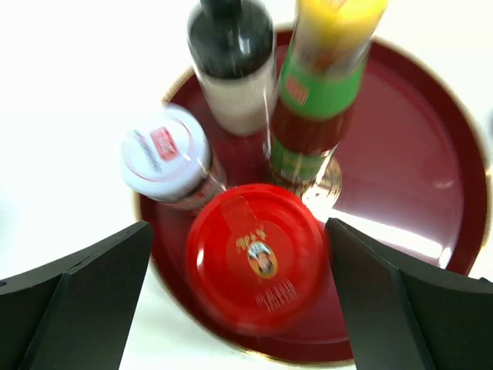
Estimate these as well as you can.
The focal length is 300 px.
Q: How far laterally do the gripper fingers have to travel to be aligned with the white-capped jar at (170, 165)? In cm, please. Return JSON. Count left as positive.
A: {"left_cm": 5}
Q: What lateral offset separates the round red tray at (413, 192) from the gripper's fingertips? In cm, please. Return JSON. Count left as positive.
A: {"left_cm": -16}
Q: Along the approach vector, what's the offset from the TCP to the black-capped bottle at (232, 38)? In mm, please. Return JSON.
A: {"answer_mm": 116}
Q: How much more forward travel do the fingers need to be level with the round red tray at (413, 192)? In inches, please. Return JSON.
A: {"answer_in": 4}
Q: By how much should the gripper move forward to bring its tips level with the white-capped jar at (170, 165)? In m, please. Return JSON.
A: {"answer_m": 0.06}
